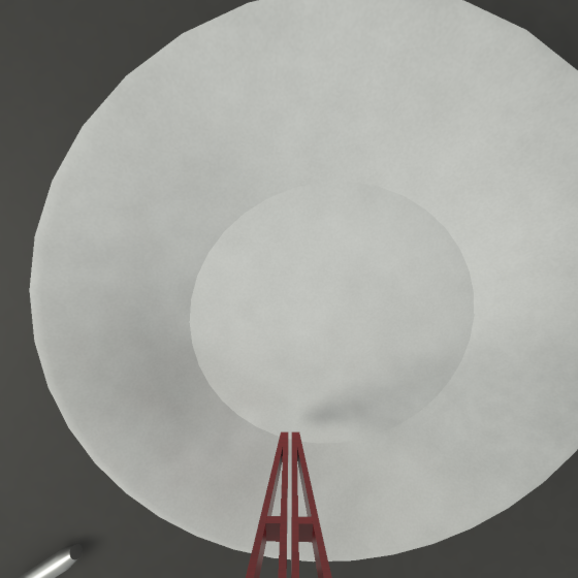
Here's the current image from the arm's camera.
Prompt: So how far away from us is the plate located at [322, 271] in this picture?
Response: 10.0 cm.

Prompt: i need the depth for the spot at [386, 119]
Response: 8.0 cm.

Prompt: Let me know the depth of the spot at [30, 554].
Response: 14.4 cm.

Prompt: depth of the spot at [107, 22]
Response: 8.2 cm.

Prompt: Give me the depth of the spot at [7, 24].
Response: 8.2 cm.

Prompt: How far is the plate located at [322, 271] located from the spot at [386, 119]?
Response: 4.6 cm.

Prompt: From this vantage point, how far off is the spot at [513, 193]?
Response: 8.6 cm.

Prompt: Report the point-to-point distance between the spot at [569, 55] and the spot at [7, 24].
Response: 15.2 cm.

